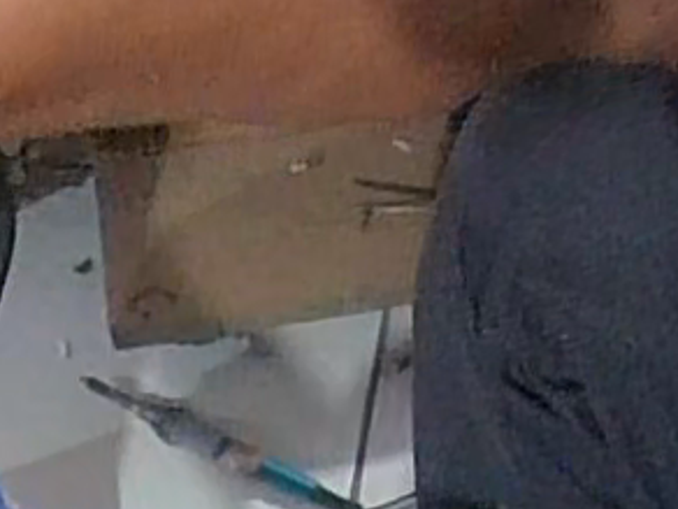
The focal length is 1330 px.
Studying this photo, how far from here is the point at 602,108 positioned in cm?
37.0

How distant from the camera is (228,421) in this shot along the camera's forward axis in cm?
90.2

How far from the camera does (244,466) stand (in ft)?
2.81

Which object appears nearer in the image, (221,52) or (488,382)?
(221,52)

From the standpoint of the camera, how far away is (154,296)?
82.1cm

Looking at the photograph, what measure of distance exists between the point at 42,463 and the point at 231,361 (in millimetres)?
141

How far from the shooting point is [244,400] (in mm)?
906

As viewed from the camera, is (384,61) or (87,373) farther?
(87,373)

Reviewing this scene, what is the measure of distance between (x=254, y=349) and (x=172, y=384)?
2.38 inches

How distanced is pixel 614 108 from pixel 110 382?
1.961ft

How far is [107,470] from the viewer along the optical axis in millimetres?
897

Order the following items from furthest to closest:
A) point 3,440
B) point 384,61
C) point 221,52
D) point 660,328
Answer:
1. point 3,440
2. point 660,328
3. point 384,61
4. point 221,52

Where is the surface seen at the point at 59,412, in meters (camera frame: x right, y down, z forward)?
(-0.186, 0.105, 0.883)

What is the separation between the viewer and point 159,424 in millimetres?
874

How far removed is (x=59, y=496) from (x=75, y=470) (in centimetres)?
2.0

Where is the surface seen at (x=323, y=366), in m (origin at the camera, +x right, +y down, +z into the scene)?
(-0.010, 0.076, 0.909)

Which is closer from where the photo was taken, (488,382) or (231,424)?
(488,382)

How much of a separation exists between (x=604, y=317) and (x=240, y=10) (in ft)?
0.58

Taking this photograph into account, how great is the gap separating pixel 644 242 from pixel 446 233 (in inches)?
2.31

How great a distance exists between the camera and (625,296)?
0.40 metres

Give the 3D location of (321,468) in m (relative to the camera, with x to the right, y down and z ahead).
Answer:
(-0.011, 0.140, 0.865)

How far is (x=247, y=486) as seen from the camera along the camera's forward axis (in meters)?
0.85

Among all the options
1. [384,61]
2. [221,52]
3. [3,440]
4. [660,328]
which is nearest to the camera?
[221,52]
